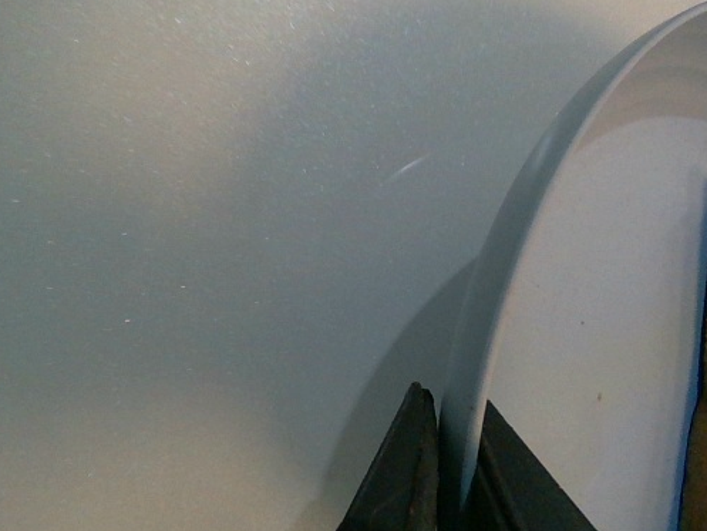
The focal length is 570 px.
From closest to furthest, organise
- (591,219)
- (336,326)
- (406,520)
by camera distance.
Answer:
(406,520) < (591,219) < (336,326)

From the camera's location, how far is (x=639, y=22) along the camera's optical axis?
0.184m

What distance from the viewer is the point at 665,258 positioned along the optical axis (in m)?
0.147

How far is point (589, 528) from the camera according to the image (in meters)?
0.066

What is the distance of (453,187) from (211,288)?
0.071 m

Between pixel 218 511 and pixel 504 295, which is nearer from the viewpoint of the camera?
pixel 504 295

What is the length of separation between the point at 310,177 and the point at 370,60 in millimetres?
38

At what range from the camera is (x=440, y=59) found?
0.540 ft

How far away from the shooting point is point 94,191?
139 mm

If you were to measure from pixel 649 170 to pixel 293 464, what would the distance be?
0.117 m

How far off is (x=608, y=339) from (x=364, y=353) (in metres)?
0.062

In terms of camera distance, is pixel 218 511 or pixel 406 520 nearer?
pixel 406 520

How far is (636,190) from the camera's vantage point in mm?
137

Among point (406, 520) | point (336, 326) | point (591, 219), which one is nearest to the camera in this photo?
point (406, 520)

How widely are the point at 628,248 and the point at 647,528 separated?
0.078 metres

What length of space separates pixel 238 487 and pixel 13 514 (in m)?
0.049

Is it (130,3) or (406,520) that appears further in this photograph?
(130,3)

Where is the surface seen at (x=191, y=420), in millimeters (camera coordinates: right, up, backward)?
(-39, -38, -140)

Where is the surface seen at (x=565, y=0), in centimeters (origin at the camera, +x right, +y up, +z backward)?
(6.7, 8.4, -17.7)

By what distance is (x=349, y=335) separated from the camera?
0.150 m

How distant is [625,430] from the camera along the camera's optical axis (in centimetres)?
14.0

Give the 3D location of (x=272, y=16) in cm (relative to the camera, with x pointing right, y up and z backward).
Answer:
(-2.1, 6.6, -15.3)

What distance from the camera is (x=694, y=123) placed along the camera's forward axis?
0.474 feet
